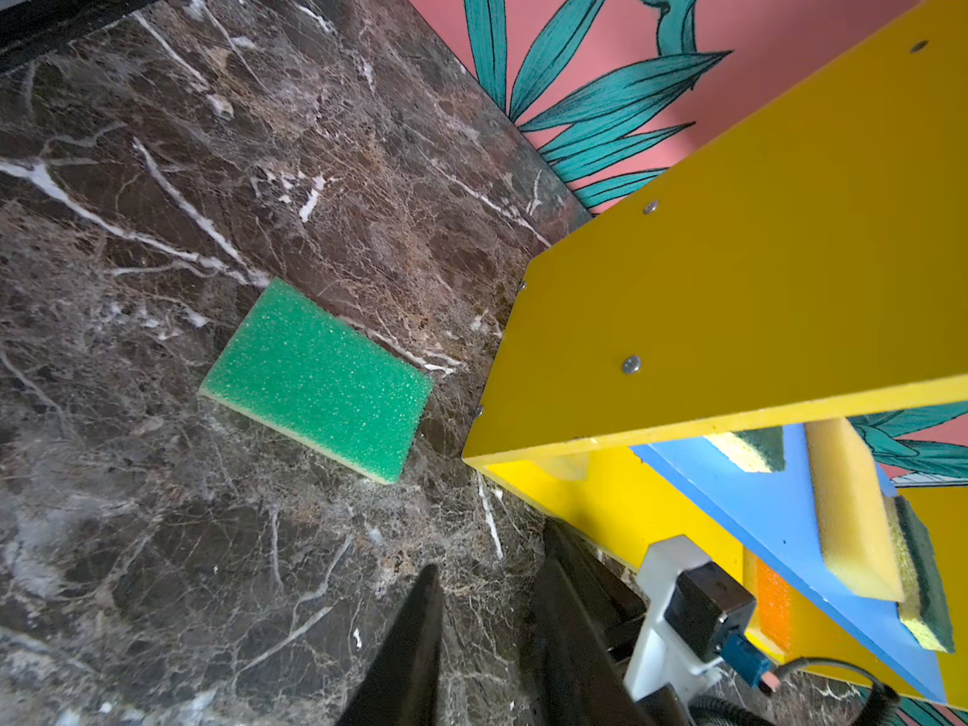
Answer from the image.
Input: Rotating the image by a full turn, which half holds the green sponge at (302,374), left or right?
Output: Left.
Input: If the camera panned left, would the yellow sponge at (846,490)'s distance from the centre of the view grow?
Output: Yes.
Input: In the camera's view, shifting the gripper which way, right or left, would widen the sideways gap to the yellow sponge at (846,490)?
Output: Left.
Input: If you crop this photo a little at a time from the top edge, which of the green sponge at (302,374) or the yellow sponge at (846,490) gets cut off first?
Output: The green sponge.
